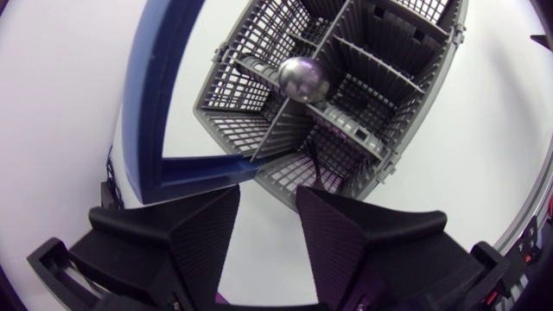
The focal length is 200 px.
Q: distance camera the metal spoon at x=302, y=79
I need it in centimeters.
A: 11.0 cm
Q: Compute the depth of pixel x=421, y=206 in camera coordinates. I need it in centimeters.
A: 17.4 cm
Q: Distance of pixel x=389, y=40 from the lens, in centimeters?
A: 13.8 cm
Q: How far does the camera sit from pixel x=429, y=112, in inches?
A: 6.5 in
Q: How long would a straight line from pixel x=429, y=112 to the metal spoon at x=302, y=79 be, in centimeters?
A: 17.3 cm
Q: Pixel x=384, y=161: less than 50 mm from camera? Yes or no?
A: no
